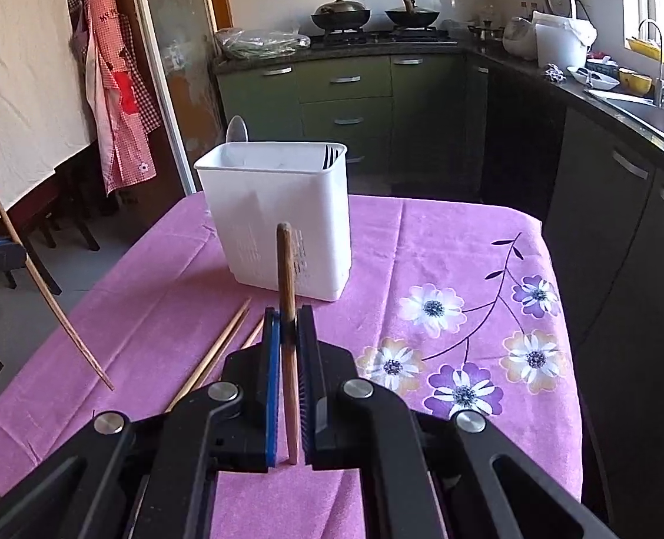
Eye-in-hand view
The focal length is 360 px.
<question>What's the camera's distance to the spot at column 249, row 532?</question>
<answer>about 21.4 cm</answer>
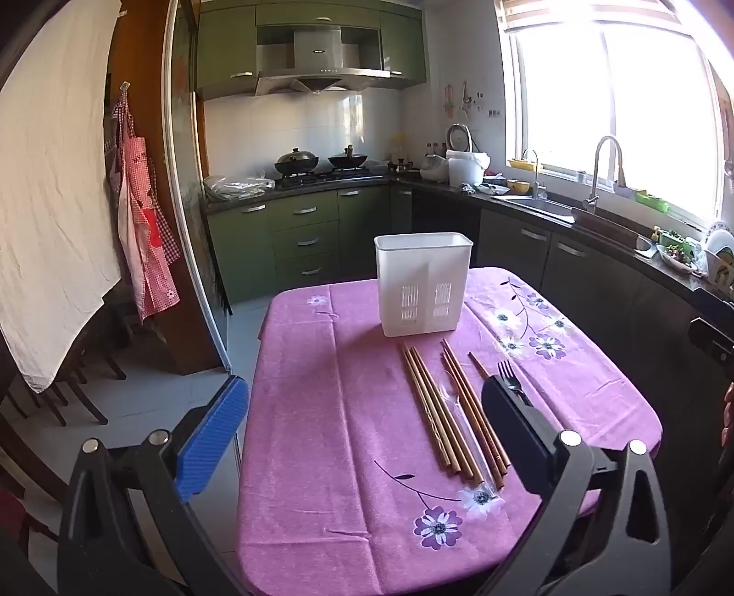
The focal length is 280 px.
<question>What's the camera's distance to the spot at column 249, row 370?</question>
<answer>about 140.6 cm</answer>
